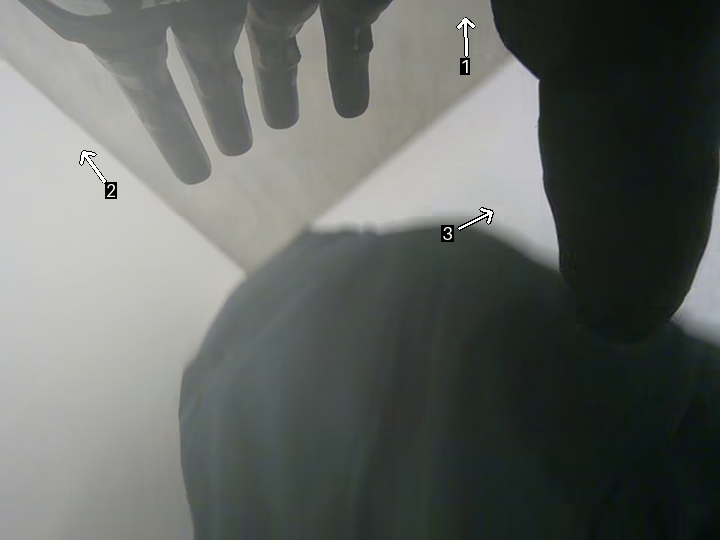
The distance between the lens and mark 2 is 0.508 meters.
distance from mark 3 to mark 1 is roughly 0.321 meters
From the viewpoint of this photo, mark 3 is 0.351 meters away.
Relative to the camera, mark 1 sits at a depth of 0.536 meters.
